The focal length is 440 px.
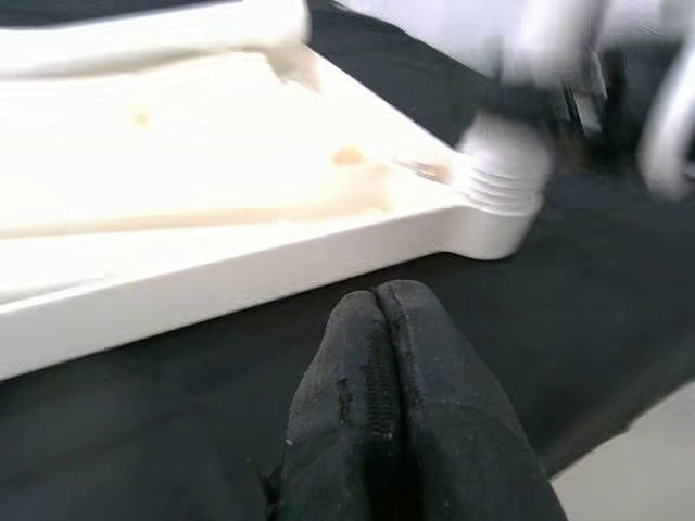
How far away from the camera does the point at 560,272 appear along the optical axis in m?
0.278

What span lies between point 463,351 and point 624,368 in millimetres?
211

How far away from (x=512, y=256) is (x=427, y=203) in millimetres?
76

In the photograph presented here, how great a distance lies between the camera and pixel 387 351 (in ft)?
0.234

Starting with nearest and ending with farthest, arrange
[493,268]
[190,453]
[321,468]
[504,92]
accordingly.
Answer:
[321,468]
[190,453]
[504,92]
[493,268]

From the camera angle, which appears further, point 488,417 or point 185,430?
point 185,430

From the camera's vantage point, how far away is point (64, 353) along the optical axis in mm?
183

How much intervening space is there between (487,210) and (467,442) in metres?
0.209

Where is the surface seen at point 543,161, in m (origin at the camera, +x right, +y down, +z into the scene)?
(0.101, -0.052, 0.231)

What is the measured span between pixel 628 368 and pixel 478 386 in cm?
21.6

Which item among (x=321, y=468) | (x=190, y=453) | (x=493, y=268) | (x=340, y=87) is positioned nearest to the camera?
(x=321, y=468)

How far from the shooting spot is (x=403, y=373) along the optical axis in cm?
6.7

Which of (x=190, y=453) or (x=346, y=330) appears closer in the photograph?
(x=346, y=330)

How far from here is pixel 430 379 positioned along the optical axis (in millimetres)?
64

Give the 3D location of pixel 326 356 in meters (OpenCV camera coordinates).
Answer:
(-0.004, 0.016, 0.071)

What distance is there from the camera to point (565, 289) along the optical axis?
10.55 inches

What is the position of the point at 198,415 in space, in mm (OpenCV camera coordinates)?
(-62, 63, 179)

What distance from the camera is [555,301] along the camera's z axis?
0.259 meters

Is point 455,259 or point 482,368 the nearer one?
point 482,368

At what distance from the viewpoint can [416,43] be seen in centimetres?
63.0

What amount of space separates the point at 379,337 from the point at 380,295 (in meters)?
0.017

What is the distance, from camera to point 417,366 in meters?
0.067

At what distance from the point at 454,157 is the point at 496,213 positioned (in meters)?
0.042
